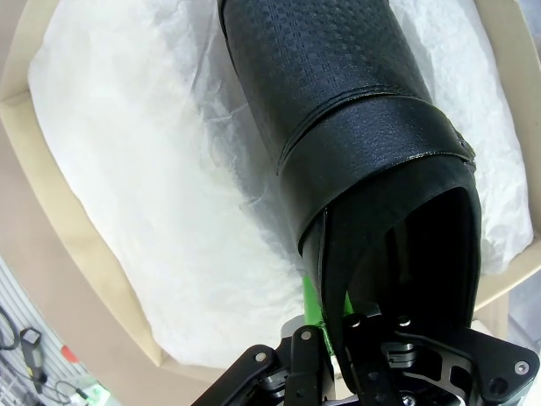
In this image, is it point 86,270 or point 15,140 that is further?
point 86,270

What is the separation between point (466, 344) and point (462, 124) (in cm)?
14.6

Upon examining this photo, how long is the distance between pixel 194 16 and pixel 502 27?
0.20 meters

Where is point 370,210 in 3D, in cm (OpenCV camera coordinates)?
(2.7, 0.2, 8.3)

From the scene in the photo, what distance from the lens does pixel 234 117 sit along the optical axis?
6.03 inches

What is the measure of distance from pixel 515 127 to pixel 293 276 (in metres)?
0.21

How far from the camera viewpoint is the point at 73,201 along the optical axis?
0.27m

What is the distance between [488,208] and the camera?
19.6cm

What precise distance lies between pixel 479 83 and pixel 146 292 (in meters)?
0.34

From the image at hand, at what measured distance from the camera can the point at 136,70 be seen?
161 millimetres

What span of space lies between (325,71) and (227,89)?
69 millimetres

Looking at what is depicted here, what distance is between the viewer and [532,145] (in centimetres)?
17.8

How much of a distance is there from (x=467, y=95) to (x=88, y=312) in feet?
1.50

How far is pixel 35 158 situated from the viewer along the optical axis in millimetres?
244

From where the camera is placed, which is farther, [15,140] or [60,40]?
[15,140]

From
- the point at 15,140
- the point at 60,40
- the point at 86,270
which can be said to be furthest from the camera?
the point at 86,270

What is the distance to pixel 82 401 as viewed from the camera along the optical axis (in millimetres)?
543

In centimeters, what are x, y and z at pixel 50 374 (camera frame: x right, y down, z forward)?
(-54.0, 41.8, 56.2)

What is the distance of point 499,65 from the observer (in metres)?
0.18

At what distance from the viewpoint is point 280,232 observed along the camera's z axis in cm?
17.2

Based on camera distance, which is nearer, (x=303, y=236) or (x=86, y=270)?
(x=303, y=236)

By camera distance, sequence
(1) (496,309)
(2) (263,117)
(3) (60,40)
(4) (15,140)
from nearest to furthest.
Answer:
(2) (263,117)
(3) (60,40)
(4) (15,140)
(1) (496,309)

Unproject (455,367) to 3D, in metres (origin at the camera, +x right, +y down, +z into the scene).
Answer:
(0.059, 0.052, 0.079)
